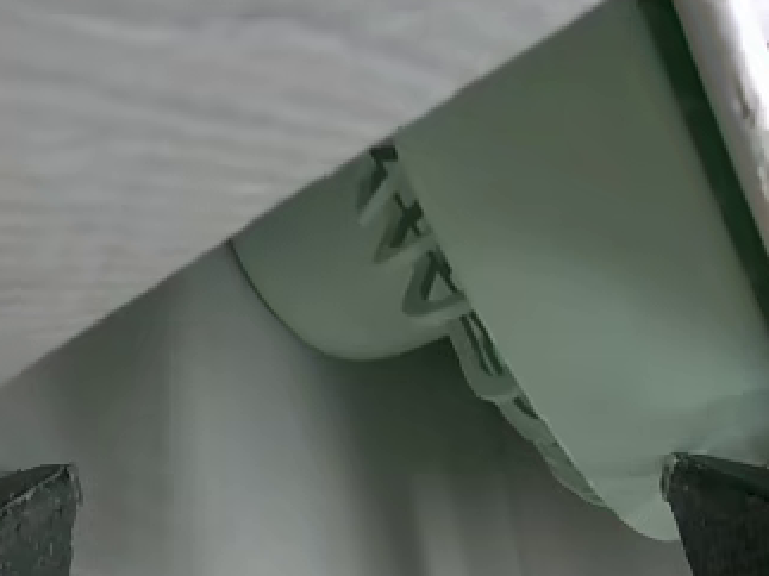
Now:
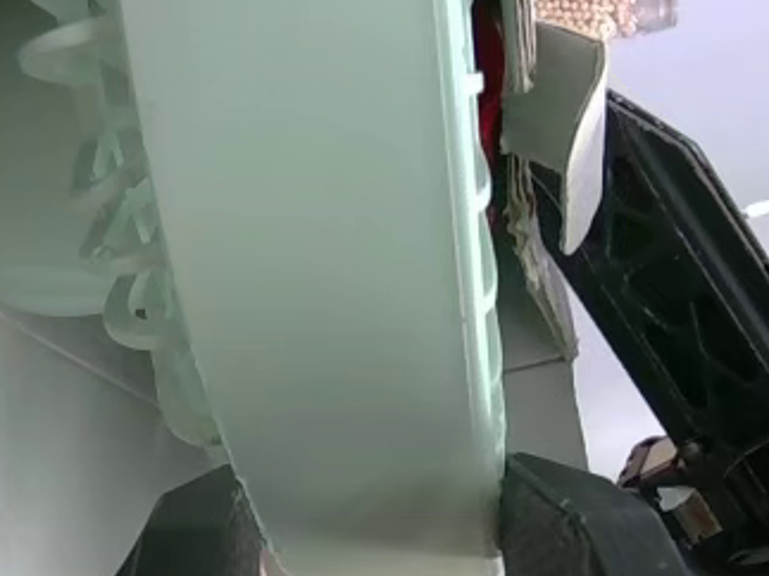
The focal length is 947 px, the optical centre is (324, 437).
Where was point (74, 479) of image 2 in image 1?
out of view
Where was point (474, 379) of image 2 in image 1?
moved
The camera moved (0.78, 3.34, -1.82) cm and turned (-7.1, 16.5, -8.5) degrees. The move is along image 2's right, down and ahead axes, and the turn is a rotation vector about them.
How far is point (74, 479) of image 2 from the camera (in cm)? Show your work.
Match in image 1: out of view, so can't triangulate
Depth ~ 16.9 cm
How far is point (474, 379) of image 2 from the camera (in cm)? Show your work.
Match in image 1: it moved, so can't triangulate
Depth ~ 7.9 cm
